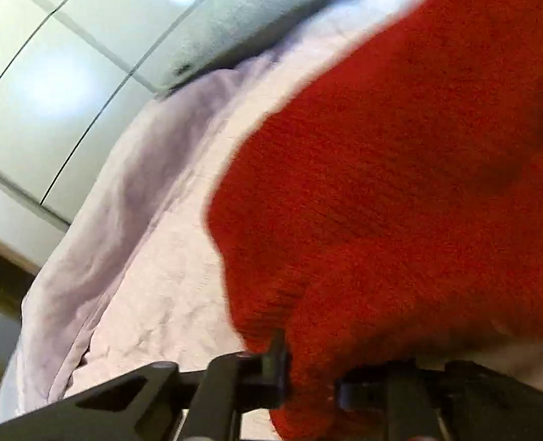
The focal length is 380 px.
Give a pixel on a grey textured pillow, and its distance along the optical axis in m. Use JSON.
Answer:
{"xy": [256, 21], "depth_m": 0.613}

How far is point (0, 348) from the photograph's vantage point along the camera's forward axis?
242.1 centimetres

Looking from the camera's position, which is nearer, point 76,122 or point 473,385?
point 473,385

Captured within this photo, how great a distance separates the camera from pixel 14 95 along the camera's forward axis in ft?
5.275

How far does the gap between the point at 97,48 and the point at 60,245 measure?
1.634 metres

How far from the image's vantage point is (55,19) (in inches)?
63.93

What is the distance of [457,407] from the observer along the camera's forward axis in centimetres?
6.7

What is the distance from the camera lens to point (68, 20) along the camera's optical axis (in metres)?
1.665

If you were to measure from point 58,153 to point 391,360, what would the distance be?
2084 mm

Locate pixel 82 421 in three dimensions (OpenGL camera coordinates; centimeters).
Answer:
(-3.9, -3.9, -6.2)

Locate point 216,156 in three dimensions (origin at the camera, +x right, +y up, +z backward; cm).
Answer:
(-7.4, 8.6, -50.9)

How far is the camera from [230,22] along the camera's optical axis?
0.619m

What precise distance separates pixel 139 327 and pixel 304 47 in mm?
458

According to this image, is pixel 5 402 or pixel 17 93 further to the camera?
pixel 17 93

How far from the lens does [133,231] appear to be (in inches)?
23.03

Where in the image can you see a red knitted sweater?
(446, 149)

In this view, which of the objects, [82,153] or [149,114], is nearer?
[149,114]

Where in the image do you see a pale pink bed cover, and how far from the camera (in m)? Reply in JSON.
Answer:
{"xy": [154, 277], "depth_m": 0.426}

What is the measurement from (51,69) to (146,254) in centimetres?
177.8

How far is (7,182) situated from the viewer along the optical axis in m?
1.670
